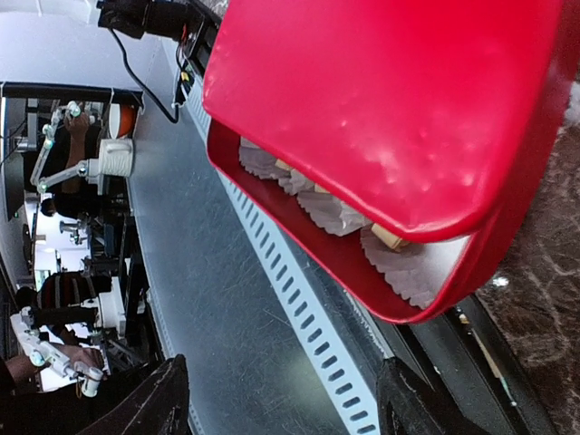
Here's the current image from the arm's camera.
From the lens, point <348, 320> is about 18 centimetres away.
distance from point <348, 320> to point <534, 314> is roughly 11 centimetres
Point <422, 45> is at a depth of 7 centimetres.
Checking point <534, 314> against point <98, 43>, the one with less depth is point <534, 314>.
